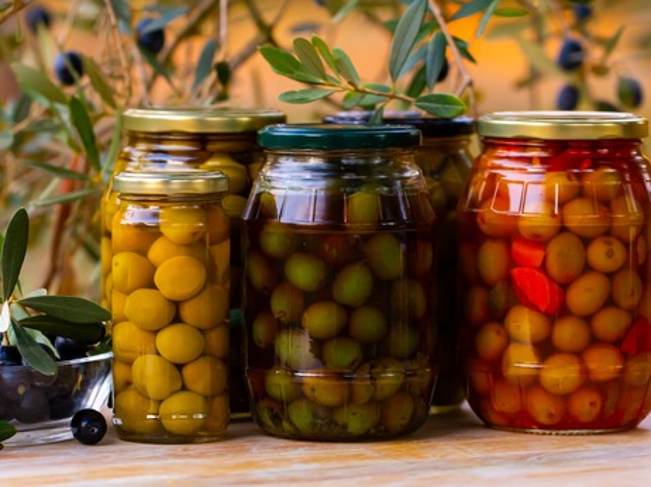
How long is the gold metal lid located at (562, 125) please, in m?
Answer: 0.081
